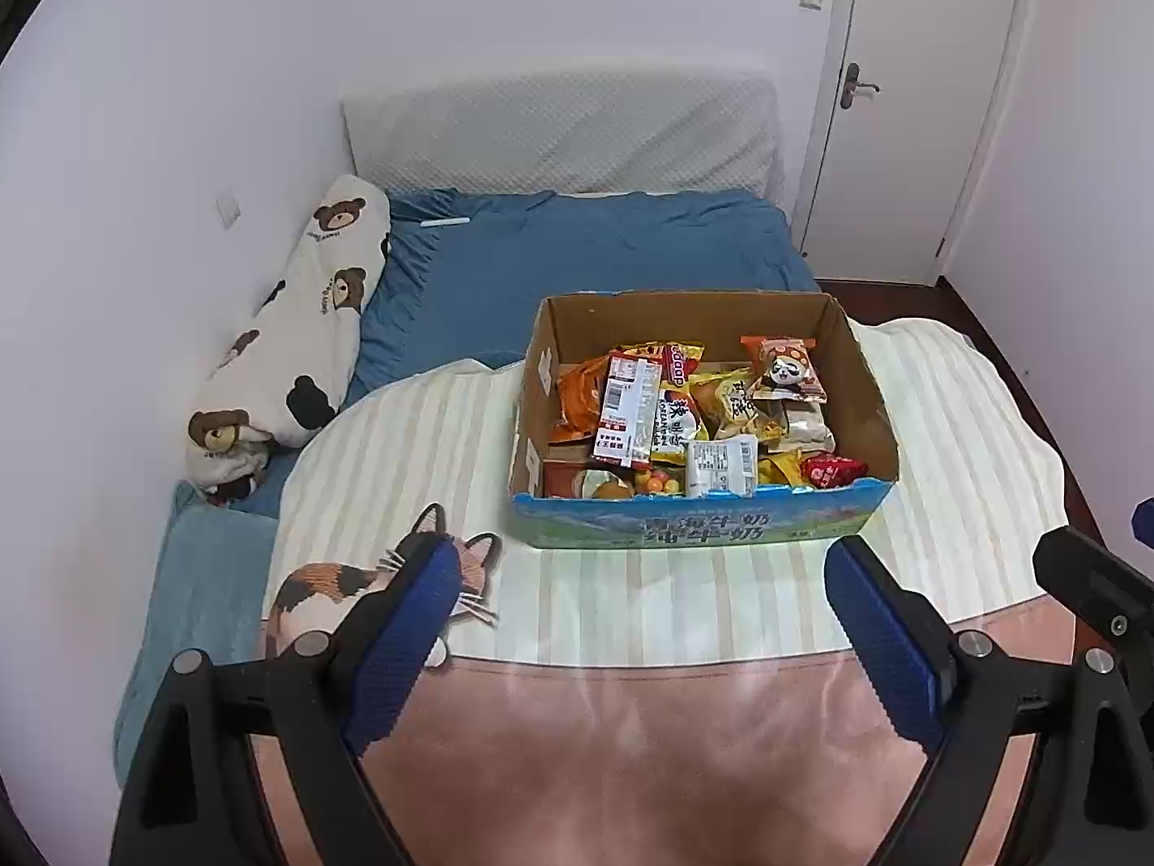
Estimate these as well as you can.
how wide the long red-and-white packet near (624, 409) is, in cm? Roughly 5.5 cm
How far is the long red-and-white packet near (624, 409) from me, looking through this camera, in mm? Roughly 505 mm
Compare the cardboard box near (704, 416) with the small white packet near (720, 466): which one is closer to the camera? The small white packet
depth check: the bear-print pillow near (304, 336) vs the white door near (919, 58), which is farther The white door
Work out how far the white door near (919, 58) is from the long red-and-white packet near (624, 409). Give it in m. Roughly 1.895 m
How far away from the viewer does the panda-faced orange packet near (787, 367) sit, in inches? Roughly 19.4 in
